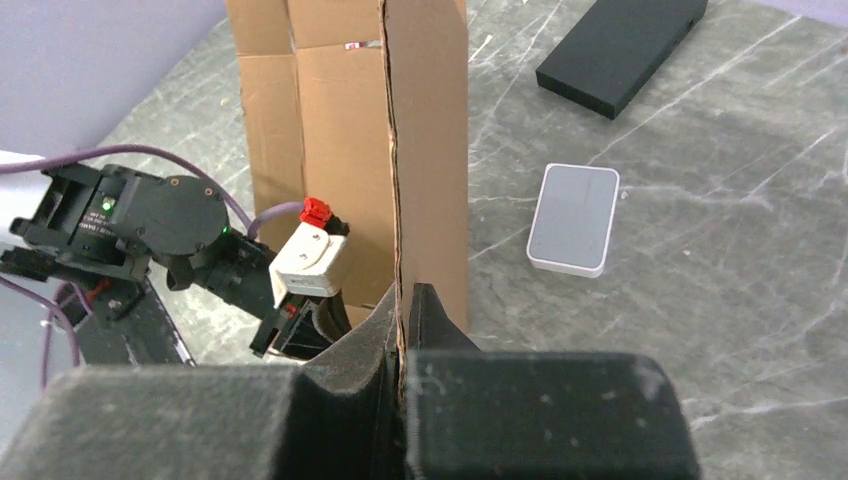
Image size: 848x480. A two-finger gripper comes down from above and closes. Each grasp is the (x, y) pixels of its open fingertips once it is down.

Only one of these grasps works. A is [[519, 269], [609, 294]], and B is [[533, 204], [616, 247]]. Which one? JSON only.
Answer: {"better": "B", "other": "slips"}

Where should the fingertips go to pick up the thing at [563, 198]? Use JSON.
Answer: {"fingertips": [[527, 215], [623, 229]]}

